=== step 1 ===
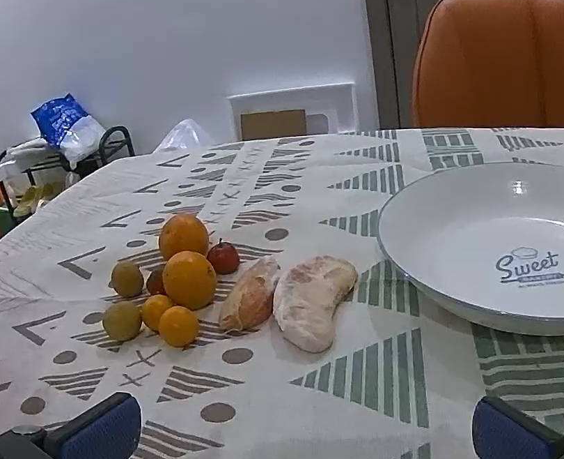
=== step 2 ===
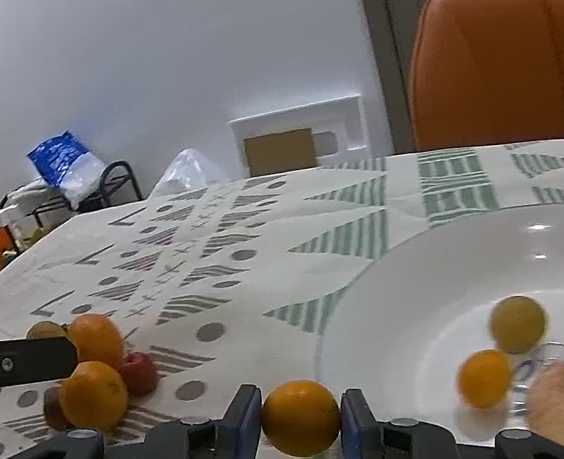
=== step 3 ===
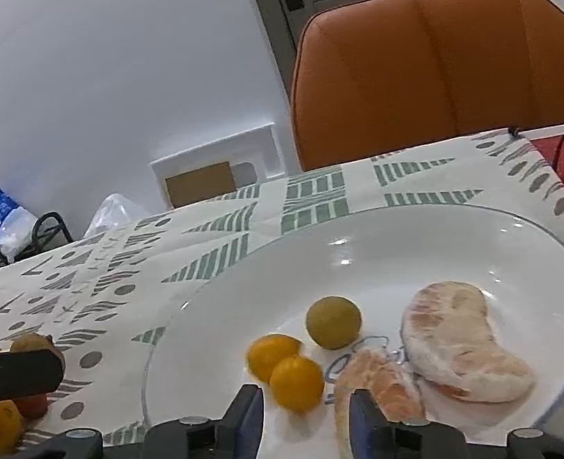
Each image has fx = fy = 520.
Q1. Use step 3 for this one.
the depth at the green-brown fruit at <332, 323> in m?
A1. About 0.258 m from the camera.

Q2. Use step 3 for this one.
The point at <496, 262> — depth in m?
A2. That's 0.253 m.

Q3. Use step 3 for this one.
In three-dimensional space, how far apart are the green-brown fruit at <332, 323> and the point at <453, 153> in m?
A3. Approximately 0.276 m.

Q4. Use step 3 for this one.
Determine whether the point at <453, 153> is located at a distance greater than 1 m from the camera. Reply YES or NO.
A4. NO

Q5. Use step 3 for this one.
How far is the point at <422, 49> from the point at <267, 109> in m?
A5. Close to 1.051 m.

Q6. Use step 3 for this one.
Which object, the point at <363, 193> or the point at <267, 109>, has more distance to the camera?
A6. I think the point at <267, 109>.

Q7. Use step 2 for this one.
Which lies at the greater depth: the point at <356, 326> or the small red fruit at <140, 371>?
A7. The small red fruit at <140, 371> is the farther one.

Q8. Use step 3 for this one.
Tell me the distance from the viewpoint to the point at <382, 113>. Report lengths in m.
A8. About 0.728 m.

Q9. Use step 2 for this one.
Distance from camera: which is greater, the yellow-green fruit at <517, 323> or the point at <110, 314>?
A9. The farther one is the point at <110, 314>.

